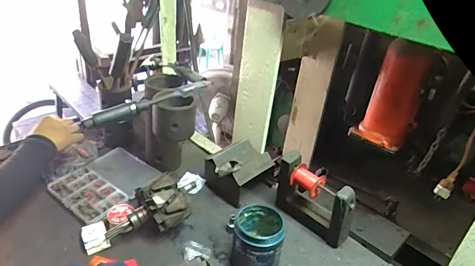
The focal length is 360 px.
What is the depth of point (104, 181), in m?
0.806
